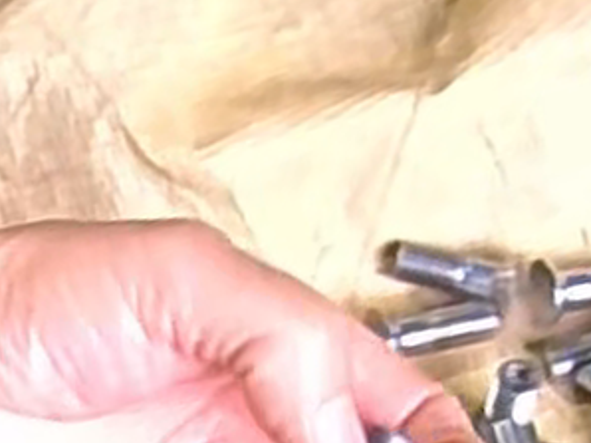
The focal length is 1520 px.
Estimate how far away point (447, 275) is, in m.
0.430
